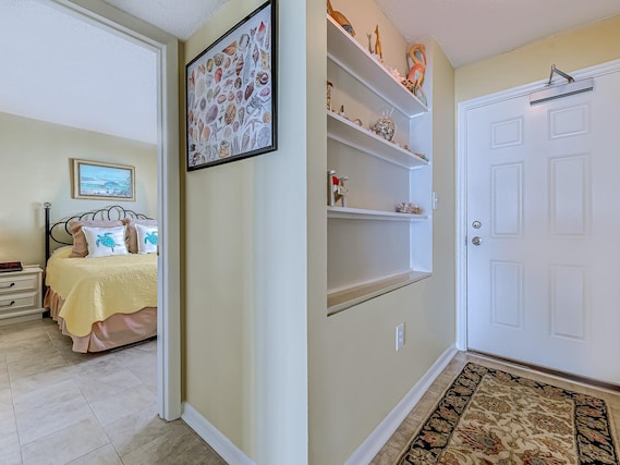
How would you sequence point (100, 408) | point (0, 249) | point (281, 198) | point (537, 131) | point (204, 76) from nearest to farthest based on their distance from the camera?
point (281, 198) < point (204, 76) < point (100, 408) < point (537, 131) < point (0, 249)

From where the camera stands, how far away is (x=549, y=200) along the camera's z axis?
6.64 feet

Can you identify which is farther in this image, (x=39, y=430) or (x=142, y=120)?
(x=142, y=120)

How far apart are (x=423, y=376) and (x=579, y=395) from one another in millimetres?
912

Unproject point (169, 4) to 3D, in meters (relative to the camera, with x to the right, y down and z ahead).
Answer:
(-0.65, -1.06, 1.31)

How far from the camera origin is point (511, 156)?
2.16 m

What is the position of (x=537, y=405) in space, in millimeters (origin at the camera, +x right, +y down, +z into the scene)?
(1306, 995, 1645)

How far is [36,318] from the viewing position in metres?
3.22

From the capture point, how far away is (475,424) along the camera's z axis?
1490mm

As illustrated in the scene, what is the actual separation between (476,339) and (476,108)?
1869 millimetres

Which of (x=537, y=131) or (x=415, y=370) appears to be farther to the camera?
(x=537, y=131)

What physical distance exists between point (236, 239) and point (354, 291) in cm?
63

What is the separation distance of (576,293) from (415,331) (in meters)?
1.20

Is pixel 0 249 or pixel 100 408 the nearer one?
pixel 100 408

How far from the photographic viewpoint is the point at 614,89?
1809 millimetres

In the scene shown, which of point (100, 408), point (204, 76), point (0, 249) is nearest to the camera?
point (204, 76)

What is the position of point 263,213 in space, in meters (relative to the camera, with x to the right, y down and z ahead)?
(-0.19, -0.07, 1.12)

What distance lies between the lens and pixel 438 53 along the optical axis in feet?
6.77

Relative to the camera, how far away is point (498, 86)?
2.20 metres

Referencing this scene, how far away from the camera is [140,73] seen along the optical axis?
2.43 m

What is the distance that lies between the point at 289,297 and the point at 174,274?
2.78 ft

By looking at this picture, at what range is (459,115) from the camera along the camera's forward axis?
2.36m

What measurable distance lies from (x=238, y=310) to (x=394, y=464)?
0.96 meters
